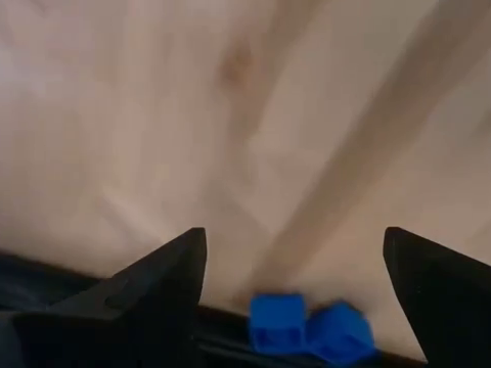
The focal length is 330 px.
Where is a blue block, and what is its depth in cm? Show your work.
Pixel: (277, 311)
Endpoints: (250, 324), (304, 324)
Size in pixels = 304 - 250 = 54 px
Physical size ≈ 3.3 cm
Depth = focal length * physical size / size in pixels = 330 * 3.3 / 54 = 20.2 cm
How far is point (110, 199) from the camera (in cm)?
16.8
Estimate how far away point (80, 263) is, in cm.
20.1
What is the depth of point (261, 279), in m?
0.206
